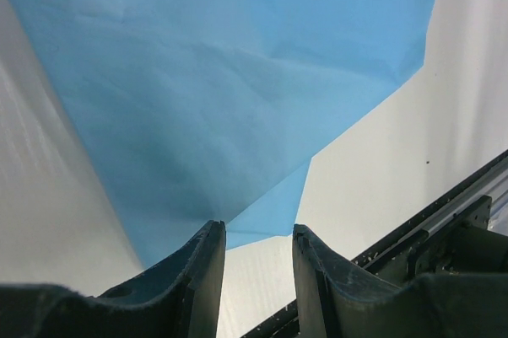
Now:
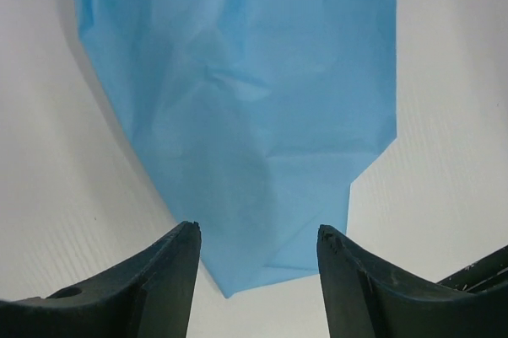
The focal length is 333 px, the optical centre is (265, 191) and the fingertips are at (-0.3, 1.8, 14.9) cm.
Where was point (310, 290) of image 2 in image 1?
[262, 254]
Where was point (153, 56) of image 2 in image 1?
out of view
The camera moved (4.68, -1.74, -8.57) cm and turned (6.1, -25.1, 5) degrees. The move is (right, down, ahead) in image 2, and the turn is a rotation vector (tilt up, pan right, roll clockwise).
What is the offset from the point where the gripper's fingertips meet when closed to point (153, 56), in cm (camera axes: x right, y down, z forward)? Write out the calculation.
Same point in image 1: out of view, so can't triangulate
Estimated depth ≈ 19.4 cm
Right of the camera = (x − centre x) × depth / focal length = (153 − 265) × 19.4 / 333 = -6.5 cm
Down from the camera = (y − centre y) × depth / focal length = (56 − 191) × 19.4 / 333 = -7.9 cm
Offset = (right, down, depth) − fingertips = (-6.5, -7.9, 19.4) − (-0.3, 1.8, 14.9) = (-6.2, -9.7, 4.5) cm
Between the fingers? no
